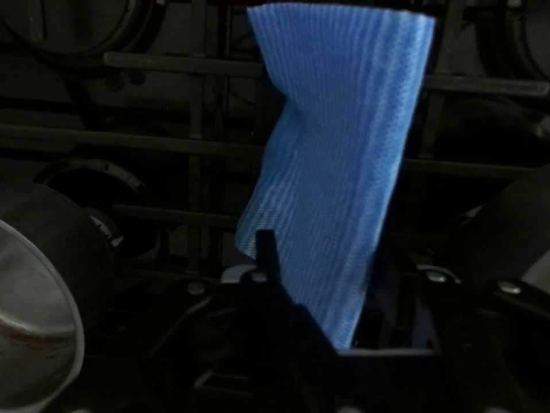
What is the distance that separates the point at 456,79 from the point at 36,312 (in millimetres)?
341

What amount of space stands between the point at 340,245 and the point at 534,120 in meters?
0.188

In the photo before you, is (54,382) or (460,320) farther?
(54,382)

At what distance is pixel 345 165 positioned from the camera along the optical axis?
0.553 ft

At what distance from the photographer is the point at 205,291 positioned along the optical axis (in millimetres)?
116

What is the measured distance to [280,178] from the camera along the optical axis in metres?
0.216

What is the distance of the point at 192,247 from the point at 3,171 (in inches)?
6.20

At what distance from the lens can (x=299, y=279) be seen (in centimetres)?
19.4

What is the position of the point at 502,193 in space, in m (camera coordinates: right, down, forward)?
(0.127, -0.008, 0.246)

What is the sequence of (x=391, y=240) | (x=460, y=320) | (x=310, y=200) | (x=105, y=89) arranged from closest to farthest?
(x=460, y=320), (x=391, y=240), (x=310, y=200), (x=105, y=89)

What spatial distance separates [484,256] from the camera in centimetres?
21.7

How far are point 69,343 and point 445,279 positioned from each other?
288 millimetres

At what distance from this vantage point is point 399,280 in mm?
137

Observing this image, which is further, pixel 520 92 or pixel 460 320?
pixel 520 92

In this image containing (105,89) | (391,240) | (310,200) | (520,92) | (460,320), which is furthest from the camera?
(105,89)

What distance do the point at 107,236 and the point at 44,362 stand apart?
10.4 centimetres

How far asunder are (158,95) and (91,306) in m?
0.144

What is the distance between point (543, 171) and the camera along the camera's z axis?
0.780ft

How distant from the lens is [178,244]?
1.025 ft

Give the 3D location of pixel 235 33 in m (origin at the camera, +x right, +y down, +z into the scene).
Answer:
(-0.025, -0.110, 0.266)

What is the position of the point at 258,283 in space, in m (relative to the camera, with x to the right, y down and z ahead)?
(-0.005, 0.023, 0.123)

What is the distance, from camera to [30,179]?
0.309 meters

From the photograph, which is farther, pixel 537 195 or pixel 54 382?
pixel 54 382
